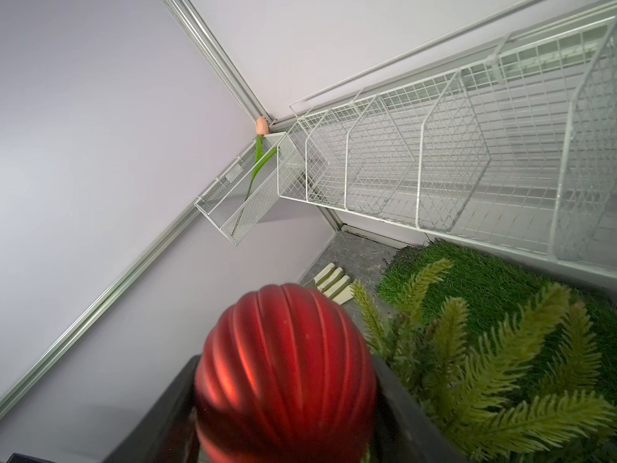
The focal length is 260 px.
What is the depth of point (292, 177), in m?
0.64
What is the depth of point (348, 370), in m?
0.07
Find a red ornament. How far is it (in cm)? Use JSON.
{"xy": [285, 381], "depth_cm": 6.4}
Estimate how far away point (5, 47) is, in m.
0.51
